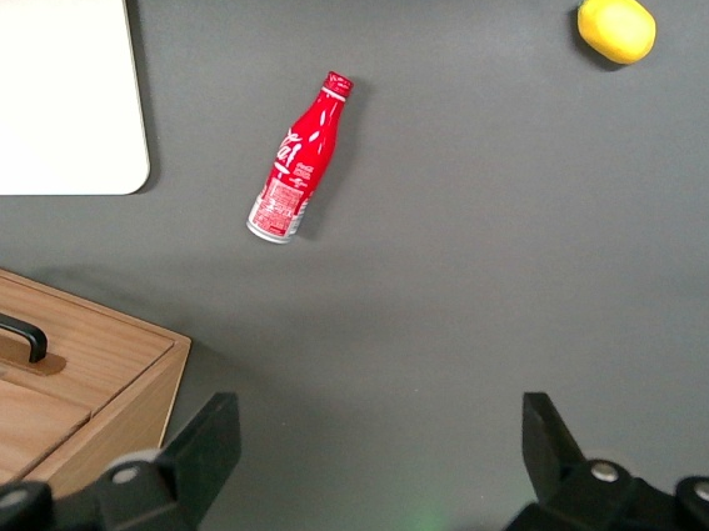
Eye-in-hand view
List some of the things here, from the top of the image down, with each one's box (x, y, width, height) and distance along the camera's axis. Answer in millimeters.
- red bottle: [246, 71, 107, 173]; 488 mm
- wooden drawer box: [0, 270, 190, 226]; 457 mm

